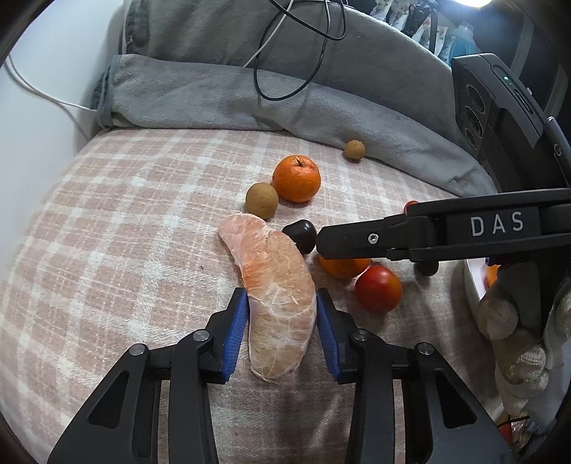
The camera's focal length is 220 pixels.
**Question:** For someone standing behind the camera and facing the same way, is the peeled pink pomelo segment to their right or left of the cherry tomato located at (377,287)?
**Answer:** Left.

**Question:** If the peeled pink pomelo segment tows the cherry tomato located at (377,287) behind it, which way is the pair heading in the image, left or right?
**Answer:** Left.

